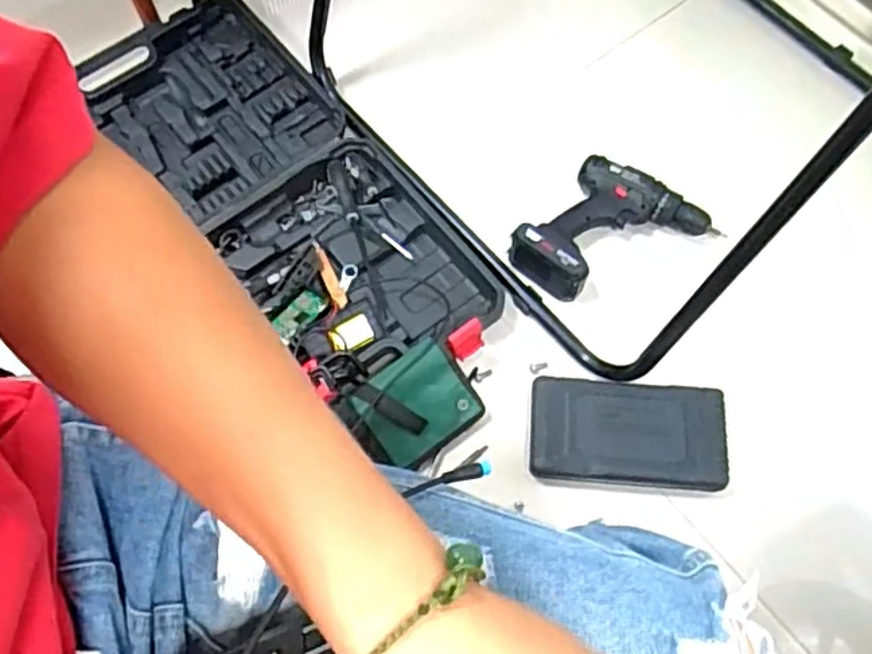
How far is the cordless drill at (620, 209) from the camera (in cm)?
99.8
